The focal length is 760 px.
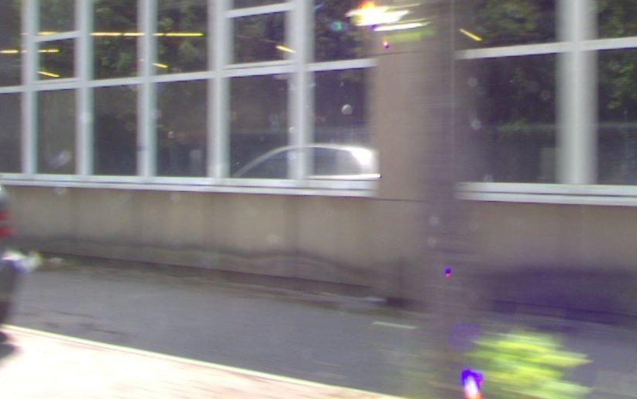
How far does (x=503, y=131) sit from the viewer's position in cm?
733

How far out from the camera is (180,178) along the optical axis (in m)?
9.08

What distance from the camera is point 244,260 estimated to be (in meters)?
8.33

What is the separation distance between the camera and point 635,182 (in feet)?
22.5

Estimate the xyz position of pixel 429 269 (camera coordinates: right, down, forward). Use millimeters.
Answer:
(977, 587, 6613)

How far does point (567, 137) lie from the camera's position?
20.3ft

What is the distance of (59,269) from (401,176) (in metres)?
4.85

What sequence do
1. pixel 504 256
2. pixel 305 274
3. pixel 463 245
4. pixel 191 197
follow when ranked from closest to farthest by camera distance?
1. pixel 463 245
2. pixel 504 256
3. pixel 305 274
4. pixel 191 197

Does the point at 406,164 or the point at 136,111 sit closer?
the point at 406,164

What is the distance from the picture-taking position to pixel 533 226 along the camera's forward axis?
6.24 m

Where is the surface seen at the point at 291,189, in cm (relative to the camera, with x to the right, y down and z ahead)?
(-26, -11, 791)

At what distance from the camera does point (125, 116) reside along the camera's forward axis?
9967 mm

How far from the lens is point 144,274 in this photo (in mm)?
9065

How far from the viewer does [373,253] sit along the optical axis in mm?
6826

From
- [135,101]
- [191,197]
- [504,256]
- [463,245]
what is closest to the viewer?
[463,245]

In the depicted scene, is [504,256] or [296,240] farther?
[296,240]

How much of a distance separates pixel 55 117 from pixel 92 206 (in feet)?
5.17

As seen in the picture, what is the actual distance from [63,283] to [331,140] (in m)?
3.26

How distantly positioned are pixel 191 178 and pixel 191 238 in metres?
0.68

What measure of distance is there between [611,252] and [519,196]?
0.92 metres

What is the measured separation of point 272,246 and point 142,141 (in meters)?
3.75

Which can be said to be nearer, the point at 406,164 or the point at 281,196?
the point at 406,164

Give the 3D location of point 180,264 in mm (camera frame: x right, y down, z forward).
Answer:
(-1529, 699, 8948)
